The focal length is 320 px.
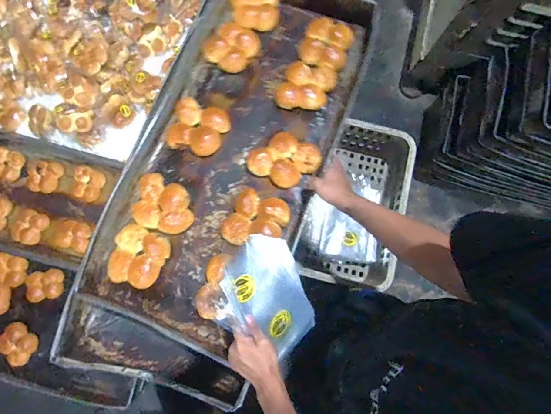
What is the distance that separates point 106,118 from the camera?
117.1 cm

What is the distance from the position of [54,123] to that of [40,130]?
0.067 metres

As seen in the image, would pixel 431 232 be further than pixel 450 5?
No

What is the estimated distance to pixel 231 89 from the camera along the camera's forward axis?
74.8 centimetres

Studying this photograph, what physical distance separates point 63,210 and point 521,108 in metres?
1.575

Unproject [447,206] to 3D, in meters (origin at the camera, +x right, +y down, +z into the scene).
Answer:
(0.842, -0.003, 1.580)

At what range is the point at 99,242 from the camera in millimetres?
654

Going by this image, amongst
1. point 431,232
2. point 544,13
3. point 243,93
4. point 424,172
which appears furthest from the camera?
point 424,172

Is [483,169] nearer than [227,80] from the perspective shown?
No

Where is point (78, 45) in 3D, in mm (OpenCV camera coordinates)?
(-684, -563, 1124)

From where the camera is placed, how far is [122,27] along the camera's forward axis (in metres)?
1.236

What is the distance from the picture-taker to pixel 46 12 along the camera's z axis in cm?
125.5

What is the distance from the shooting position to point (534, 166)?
118.0 centimetres

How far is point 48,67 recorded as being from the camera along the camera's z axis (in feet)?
3.966

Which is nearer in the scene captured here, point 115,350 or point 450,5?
point 115,350

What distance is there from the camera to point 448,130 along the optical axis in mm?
1340

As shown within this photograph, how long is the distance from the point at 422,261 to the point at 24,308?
1276mm

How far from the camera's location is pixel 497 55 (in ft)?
3.821

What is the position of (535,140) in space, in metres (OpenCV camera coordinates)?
(0.837, -0.213, 1.037)

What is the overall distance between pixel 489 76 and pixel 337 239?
877 millimetres

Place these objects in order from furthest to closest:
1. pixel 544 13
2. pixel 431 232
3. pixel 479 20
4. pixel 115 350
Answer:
pixel 479 20 > pixel 544 13 > pixel 115 350 > pixel 431 232

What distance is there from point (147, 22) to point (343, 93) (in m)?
0.939

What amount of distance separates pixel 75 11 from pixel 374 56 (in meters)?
1.332
